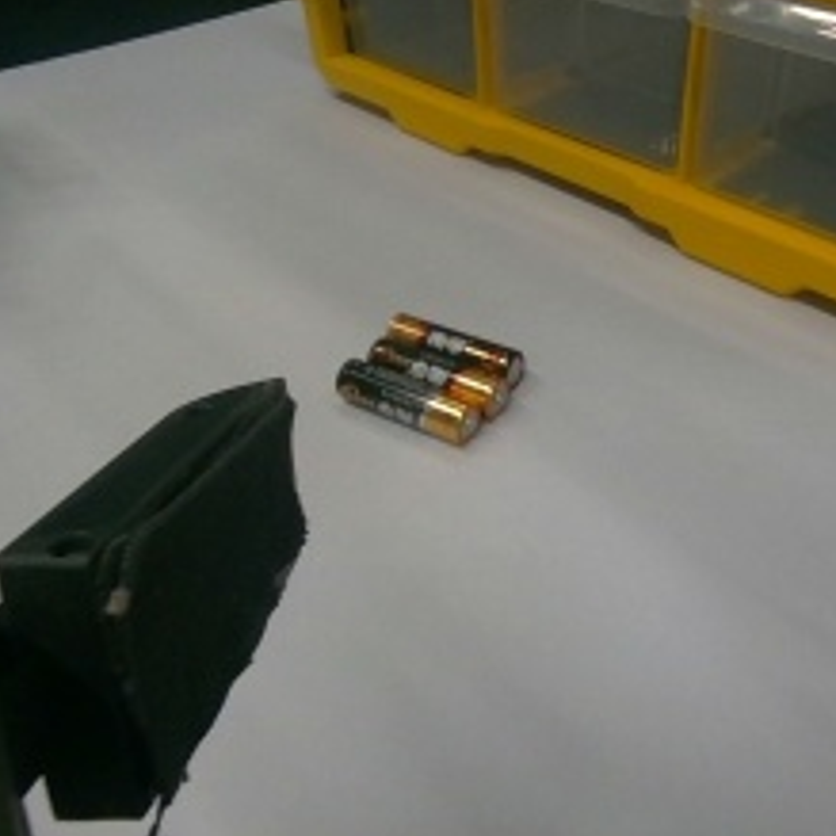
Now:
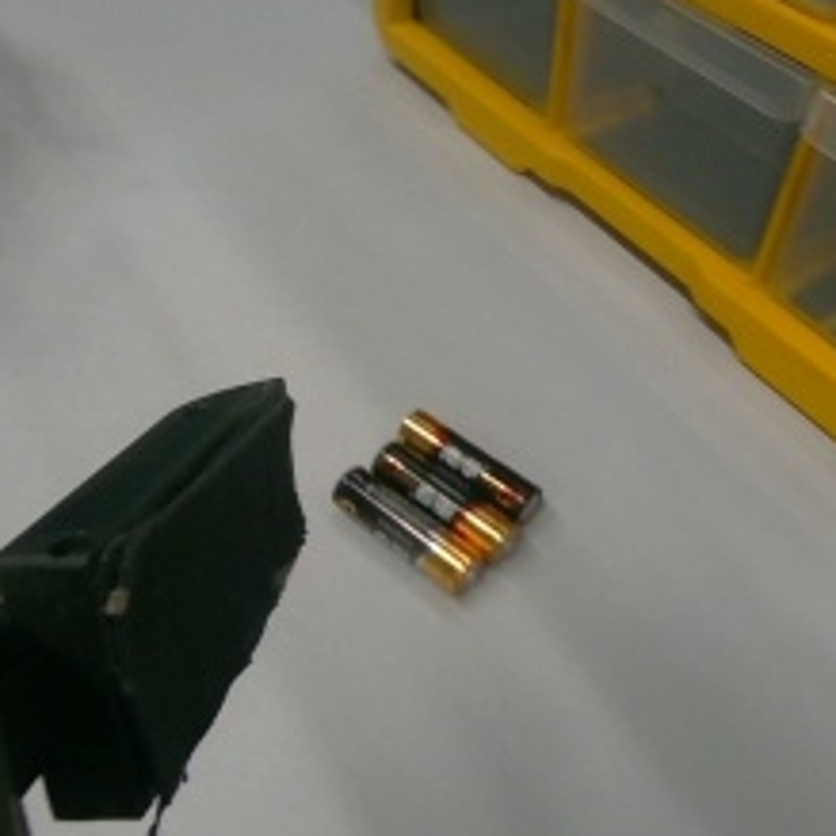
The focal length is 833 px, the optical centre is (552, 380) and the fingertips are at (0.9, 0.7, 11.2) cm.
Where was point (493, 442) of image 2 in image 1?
[471, 328]
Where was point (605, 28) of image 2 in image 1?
[514, 0]
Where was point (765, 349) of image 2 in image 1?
[702, 232]
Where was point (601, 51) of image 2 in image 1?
[515, 25]
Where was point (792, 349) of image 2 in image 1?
[726, 224]
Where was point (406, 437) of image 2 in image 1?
[394, 333]
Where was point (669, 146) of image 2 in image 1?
[592, 105]
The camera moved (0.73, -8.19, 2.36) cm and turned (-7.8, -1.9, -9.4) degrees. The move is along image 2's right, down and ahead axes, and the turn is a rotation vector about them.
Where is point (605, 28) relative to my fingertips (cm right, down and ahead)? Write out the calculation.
In image 1: (514, 0)
Lens distortion: small
Without the rotation = (514, 0) rotated by (7.8, 1.9, 9.4) degrees = (617, -146)
Parallax in y = -146 − 28 = -174 px
Pixels from centre = -146 − 380 = -526 px
Depth = (focal length × move down − pixels from centre × move ahead) / parallax = (833 × (-8.19) − (-526) × 2.36) / (-174) = (-6822.27 − (-1241.36)) / (-174) = -5580.91 / (-174) = 32.1 cm
Right of the camera = (x − centre x) × depth / focal length = (605 − 552) × 32.1 / 833 = 2.0 cm
Down from the camera = (y − centre y) × depth / focal length = (28 − 380) × 32.1 / 833 = -13.6 cm
Offset = (right, down, depth) − fingertips = (2.0, -13.6, 32.1) − (0.9, 0.7, 11.2) = (1.1, -14.3, 20.9) cm
If I closed now, would that point be between the fingertips? no
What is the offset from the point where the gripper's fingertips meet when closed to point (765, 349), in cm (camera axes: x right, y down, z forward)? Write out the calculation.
In image 1: (702, 232)
Lens distortion: small
Without the rotation = (702, 232) rotated by (7.8, 1.9, 9.4) degrees = (769, 141)
Parallax in y = 141 − 349 = -208 px
Pixels from centre = 141 − 380 = -239 px
Depth = (focal length × move down − pixels from centre × move ahead) / parallax = (833 × (-8.19) − (-239) × 2.36) / (-208) = (-6822.27 − (-564.04)) / (-208) = -6258.23 / (-208) = 30.1 cm
Right of the camera = (x − centre x) × depth / focal length = (765 − 552) × 30.1 / 833 = 7.7 cm
Down from the camera = (y − centre y) × depth / focal length = (349 − 380) × 30.1 / 833 = -1.1 cm
Offset = (right, down, depth) − fingertips = (7.7, -1.1, 30.1) − (0.9, 0.7, 11.2) = (6.8, -1.8, 18.9) cm
If I closed now, would that point be between the fingertips? no
